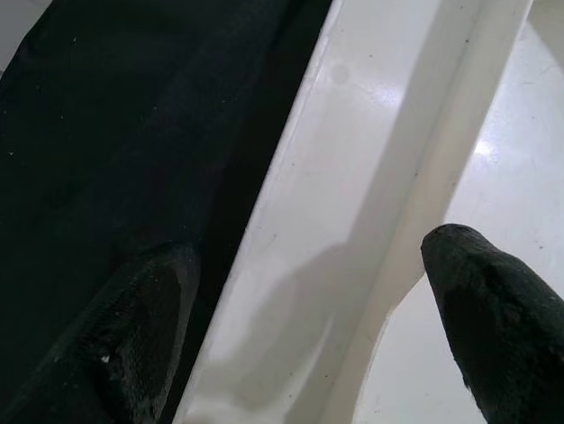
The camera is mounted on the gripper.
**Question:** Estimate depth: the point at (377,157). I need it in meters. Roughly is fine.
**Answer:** 0.15

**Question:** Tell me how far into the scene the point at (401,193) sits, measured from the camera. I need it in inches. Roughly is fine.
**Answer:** 6

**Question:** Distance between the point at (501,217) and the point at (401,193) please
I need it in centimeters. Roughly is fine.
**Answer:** 5

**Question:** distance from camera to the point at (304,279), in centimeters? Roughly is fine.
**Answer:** 14

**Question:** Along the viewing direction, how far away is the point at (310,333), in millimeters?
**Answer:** 142

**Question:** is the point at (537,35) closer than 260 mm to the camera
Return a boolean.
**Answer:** true

